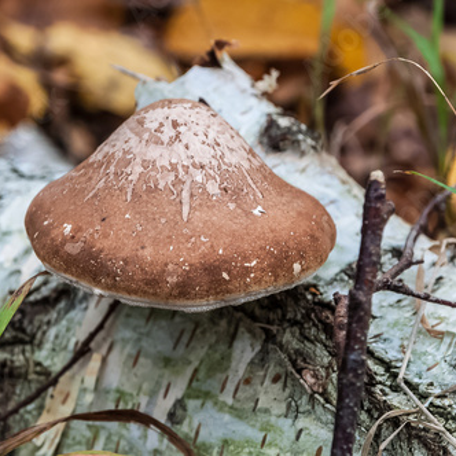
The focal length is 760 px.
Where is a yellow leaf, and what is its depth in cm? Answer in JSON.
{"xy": [94, 61], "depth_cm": 29.1}
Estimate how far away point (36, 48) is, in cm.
29.5
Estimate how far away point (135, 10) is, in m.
0.310
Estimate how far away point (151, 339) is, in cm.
13.3
